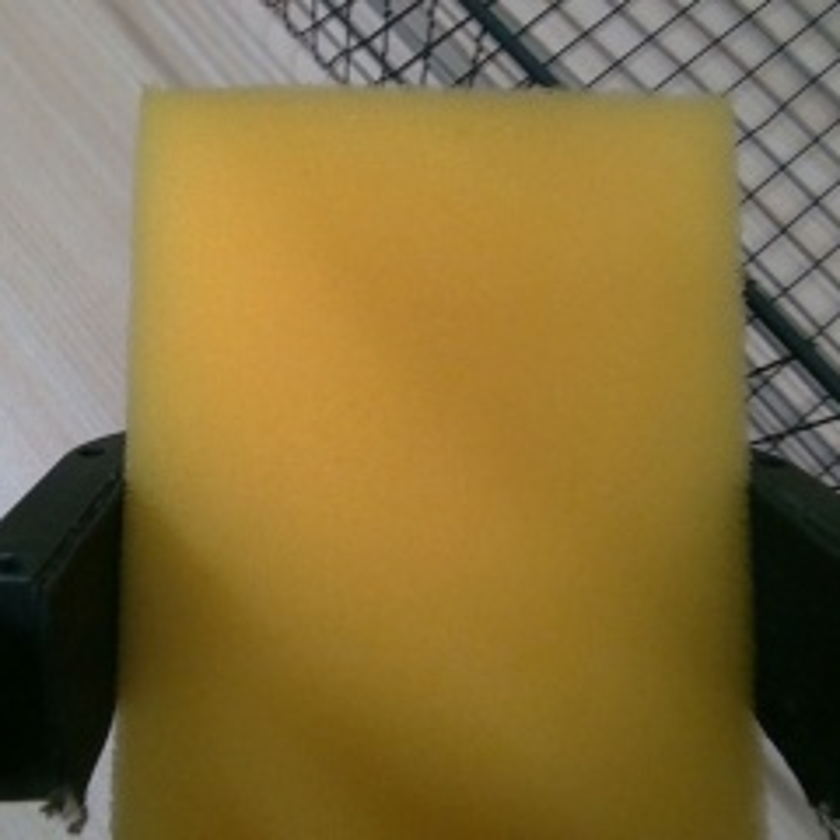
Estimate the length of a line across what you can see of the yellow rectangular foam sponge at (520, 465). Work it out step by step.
Physical size ≈ 6.5 cm
Edges: (131, 465), (743, 465)
Apparent size = 743 − 131 = 612 px
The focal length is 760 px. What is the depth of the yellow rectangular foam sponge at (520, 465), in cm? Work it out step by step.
Distance from the camera = focal length × physical size / apparent size = 760 × 6.5 / 612 = 8.1 cm
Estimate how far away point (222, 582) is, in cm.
7.8
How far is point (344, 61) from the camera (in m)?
0.215
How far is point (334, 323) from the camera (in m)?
0.080
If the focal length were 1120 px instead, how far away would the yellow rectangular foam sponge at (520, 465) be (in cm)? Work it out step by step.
Distance from the camera = focal length × physical size / apparent size = 1120 × 6.5 / 612 = 11.9 cm
